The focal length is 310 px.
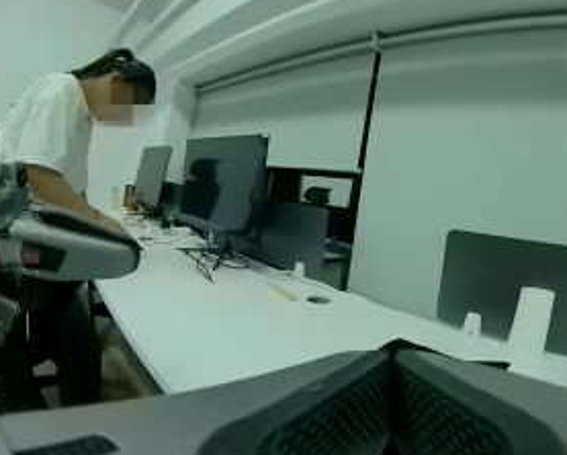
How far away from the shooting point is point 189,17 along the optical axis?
2.076m

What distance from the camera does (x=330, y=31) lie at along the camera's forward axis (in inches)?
48.69

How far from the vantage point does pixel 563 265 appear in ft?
1.505

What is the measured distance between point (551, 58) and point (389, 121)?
2.090 ft

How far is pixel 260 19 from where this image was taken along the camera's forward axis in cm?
156.3

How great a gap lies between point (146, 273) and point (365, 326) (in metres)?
0.668

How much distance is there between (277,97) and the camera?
5.578 feet

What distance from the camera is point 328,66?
4.606 feet

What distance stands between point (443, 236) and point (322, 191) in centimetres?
62.4

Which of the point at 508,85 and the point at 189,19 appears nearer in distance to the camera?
the point at 508,85

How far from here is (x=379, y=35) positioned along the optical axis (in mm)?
1130

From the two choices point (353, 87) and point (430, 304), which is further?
point (353, 87)

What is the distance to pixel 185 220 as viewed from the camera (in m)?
1.443

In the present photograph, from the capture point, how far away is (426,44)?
3.239 ft

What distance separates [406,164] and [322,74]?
70.4 cm

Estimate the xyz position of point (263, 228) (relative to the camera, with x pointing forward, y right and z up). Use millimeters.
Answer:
(1232, -78, -4)

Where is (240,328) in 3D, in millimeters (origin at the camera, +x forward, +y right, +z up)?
(668, -95, -209)

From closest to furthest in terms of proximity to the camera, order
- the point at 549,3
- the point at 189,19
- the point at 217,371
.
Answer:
the point at 217,371 < the point at 549,3 < the point at 189,19

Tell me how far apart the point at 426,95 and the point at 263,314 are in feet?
3.013

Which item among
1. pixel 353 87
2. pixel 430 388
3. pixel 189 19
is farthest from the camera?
pixel 189 19

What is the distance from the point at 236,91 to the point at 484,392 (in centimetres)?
225.2

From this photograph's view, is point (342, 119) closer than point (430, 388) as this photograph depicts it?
No

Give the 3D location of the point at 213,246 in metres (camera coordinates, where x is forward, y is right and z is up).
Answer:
(1.377, -0.294, -0.082)
